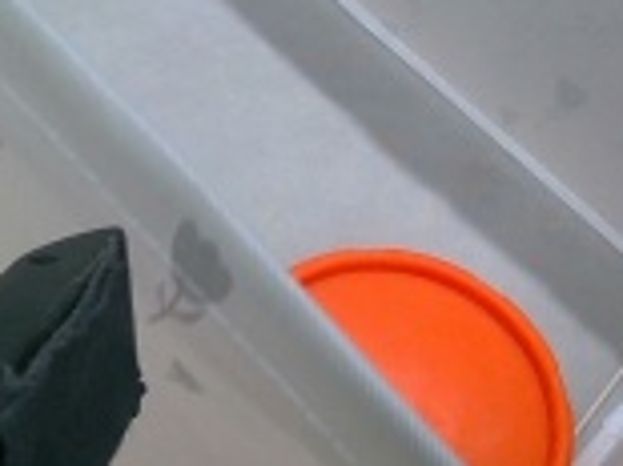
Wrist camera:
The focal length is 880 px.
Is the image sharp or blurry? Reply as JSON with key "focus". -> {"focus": "blurry"}
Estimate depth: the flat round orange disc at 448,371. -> 37.4 cm
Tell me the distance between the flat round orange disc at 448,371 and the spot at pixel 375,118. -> 15.3 cm
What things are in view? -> Round orange object, pale open container, dark gripper finger, patterned surface
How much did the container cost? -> I can't tell its price from the photo.
